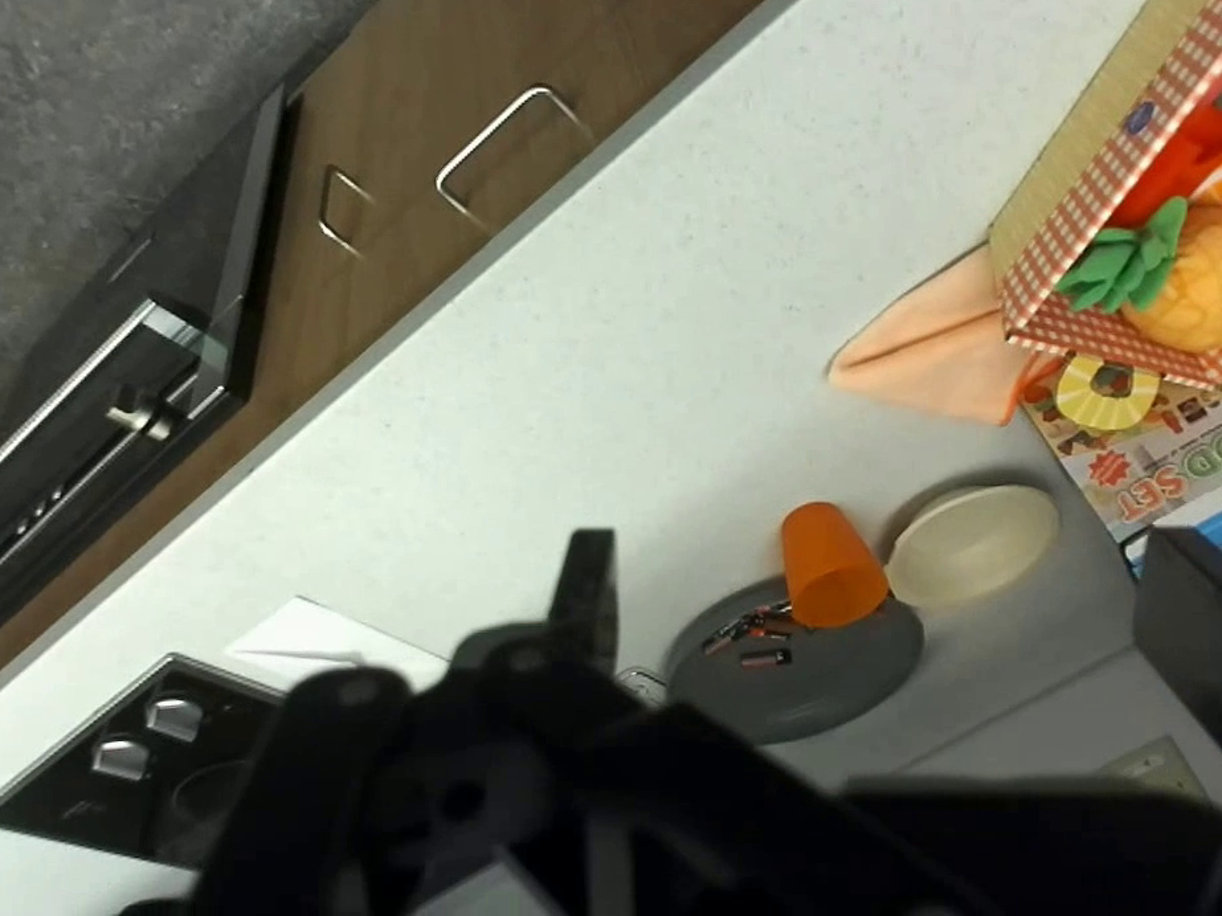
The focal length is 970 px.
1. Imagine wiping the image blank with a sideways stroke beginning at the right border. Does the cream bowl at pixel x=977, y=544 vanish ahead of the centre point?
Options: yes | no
yes
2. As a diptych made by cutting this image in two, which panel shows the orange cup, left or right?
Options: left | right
right
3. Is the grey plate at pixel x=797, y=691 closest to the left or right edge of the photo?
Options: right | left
right
